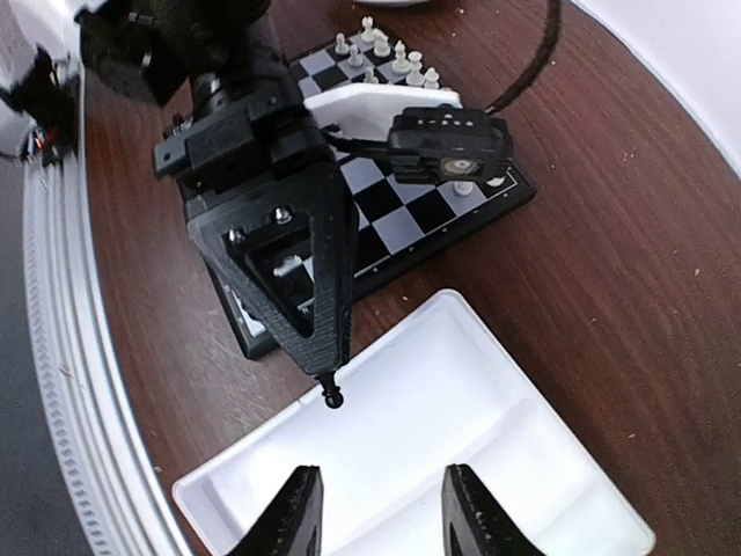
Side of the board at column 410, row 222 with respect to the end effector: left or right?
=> right
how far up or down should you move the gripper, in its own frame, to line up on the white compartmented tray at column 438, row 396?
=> 113 mm down
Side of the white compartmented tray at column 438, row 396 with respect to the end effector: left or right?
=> right
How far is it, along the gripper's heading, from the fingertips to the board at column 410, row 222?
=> 246 mm
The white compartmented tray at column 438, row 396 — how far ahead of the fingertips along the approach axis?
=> 164 mm
